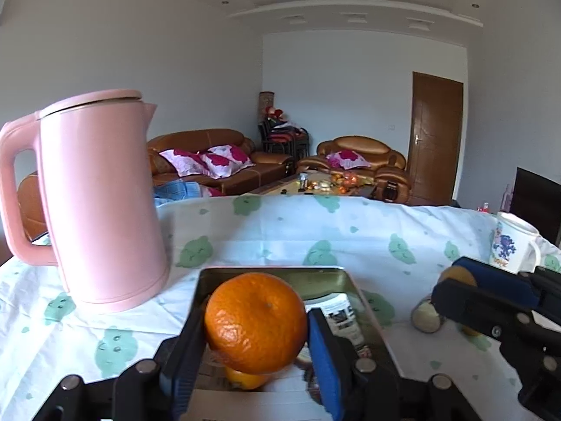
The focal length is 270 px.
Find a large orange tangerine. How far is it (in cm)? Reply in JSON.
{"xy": [256, 323], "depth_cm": 10.0}
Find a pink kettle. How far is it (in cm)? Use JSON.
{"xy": [99, 208], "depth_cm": 22.2}
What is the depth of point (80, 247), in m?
0.227
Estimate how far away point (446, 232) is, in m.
0.396
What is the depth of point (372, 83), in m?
3.308
